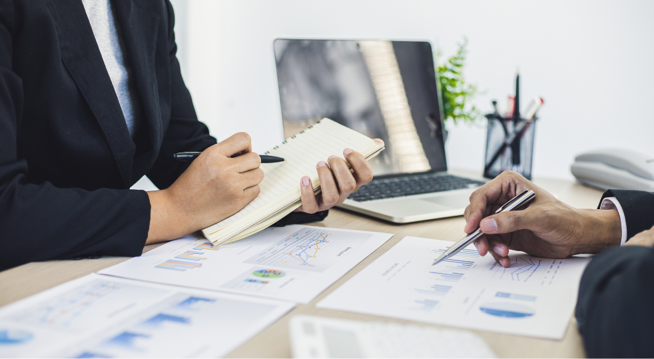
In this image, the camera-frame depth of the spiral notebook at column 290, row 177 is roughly 24.1 inches.
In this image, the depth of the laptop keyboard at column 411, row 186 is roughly 31.4 inches.
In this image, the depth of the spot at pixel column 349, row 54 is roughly 34.5 inches.
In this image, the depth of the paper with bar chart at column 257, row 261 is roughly 20.4 inches.
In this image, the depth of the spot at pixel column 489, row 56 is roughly 42.4 inches.
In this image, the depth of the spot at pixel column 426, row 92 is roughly 36.9 inches.
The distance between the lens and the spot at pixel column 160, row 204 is 22.3 inches.
